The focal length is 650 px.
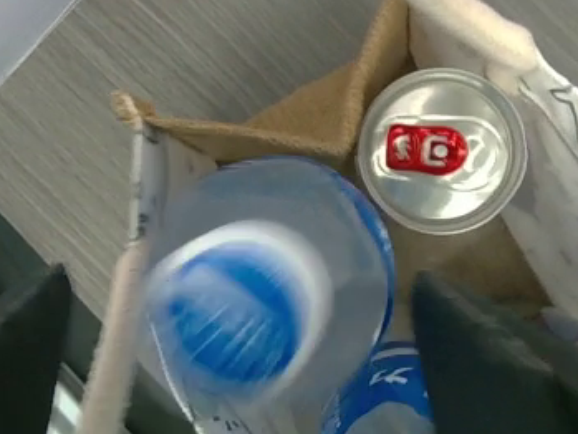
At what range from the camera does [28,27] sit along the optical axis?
35.0cm

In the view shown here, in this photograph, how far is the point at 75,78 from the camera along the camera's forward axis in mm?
351

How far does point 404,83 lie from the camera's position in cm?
20.1

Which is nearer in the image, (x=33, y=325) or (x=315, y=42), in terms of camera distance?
(x=33, y=325)

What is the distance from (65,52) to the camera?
1.153ft

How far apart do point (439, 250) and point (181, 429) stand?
0.554 ft

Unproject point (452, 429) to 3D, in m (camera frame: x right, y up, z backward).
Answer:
(0.031, -0.040, -0.125)

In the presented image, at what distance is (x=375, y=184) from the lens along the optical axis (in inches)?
7.97

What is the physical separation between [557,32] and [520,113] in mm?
150

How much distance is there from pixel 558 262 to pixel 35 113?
278 millimetres

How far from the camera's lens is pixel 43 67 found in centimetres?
35.3

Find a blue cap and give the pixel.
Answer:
(237,303)

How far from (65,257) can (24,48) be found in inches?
4.67

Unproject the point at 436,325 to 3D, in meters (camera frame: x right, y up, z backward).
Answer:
(0.030, -0.022, -0.135)

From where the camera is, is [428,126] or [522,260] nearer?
[428,126]

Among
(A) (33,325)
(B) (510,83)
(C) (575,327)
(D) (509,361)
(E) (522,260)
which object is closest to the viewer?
(D) (509,361)

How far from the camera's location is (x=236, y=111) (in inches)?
13.50

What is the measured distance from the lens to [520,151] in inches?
7.83
